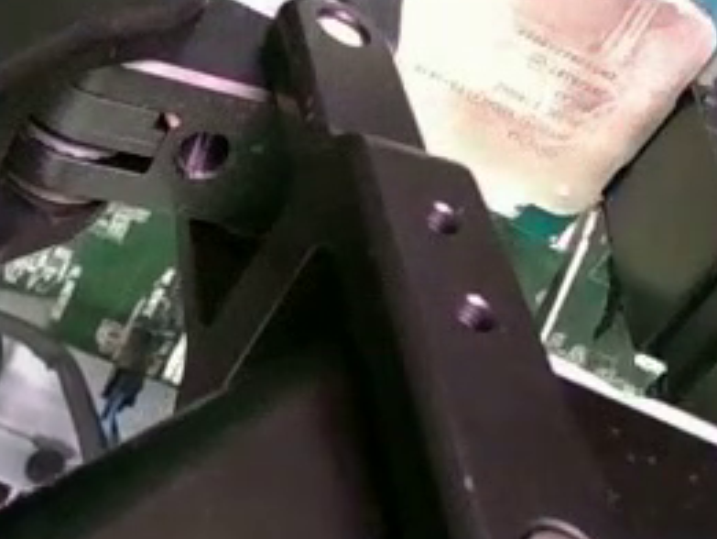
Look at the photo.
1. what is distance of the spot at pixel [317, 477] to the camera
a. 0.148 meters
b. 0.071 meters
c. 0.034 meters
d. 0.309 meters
b
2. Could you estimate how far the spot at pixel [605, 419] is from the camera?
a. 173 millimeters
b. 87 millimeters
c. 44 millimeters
b
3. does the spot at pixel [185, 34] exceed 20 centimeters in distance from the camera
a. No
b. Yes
a
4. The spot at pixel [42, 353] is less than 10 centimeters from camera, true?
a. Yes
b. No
b
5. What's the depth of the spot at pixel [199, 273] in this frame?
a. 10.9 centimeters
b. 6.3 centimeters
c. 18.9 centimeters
a
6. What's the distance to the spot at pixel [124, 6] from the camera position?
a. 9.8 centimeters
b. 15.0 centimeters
a
